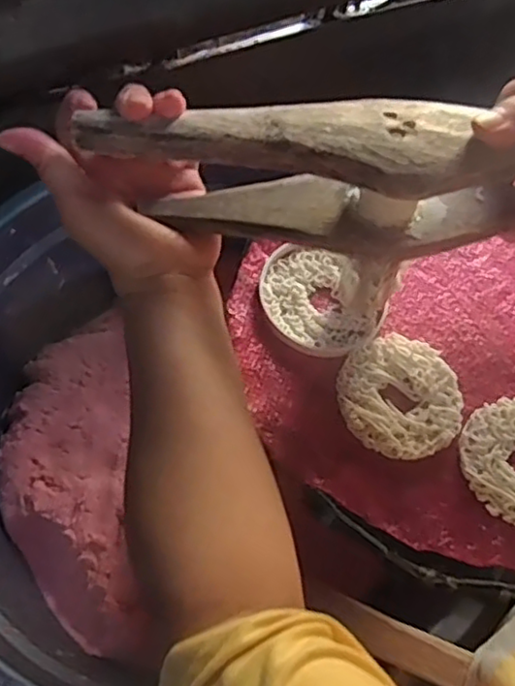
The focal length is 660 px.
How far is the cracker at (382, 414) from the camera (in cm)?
41.9
